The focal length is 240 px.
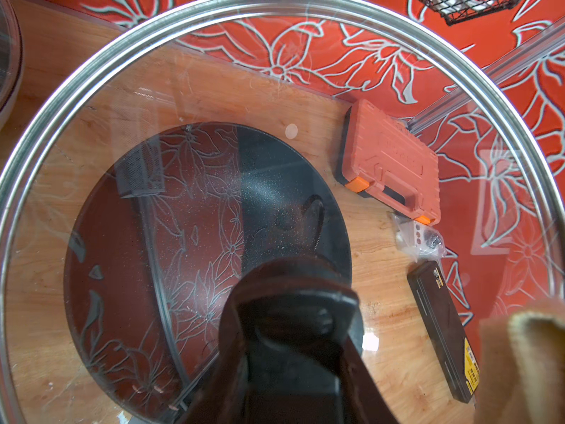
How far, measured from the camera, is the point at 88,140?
1.028ft

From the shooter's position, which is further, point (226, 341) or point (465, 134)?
point (465, 134)

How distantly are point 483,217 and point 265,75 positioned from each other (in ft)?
1.99

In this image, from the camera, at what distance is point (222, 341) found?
90 mm

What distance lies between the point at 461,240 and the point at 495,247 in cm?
7.6

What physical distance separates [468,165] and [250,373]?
2.416 ft

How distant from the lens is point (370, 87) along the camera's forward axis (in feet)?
1.86

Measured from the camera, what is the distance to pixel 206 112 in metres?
0.40

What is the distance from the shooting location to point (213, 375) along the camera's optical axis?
0.08m

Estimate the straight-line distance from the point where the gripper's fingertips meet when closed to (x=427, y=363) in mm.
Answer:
528

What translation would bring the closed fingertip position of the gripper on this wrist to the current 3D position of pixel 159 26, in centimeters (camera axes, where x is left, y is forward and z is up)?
(7.1, 3.1, 14.1)

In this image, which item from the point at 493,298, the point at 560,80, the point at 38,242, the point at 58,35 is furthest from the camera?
the point at 493,298

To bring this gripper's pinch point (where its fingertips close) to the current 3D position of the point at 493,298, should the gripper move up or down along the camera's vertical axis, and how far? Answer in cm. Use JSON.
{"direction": "down", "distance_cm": 14.4}

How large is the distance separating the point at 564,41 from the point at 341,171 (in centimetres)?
50.7

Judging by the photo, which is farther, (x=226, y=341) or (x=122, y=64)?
(x=122, y=64)

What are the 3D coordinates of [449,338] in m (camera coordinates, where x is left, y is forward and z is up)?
(-0.348, 0.484, -0.246)

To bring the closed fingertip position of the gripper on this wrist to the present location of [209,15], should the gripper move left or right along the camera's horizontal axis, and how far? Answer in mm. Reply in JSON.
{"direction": "left", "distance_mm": 45}

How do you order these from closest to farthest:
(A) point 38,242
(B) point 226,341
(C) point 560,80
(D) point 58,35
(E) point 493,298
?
1. (B) point 226,341
2. (A) point 38,242
3. (D) point 58,35
4. (C) point 560,80
5. (E) point 493,298

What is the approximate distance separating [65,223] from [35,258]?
4.1 cm

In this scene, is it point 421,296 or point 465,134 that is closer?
point 421,296

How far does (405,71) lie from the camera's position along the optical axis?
1.743 feet

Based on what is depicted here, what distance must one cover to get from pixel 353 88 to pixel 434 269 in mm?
438

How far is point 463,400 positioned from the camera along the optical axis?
0.46 m

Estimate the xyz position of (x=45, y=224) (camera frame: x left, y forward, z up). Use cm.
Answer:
(26.0, 27.3, -1.3)

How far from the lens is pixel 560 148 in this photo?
0.44 metres

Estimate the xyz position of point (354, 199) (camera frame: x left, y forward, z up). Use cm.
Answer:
(-15.5, 49.6, 2.6)

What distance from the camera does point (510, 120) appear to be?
12.8 cm
